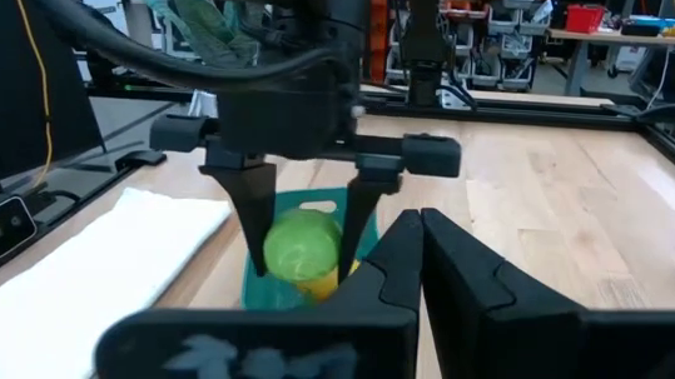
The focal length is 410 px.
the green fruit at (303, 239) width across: 4.6 cm.
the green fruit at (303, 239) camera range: 25.5 cm.
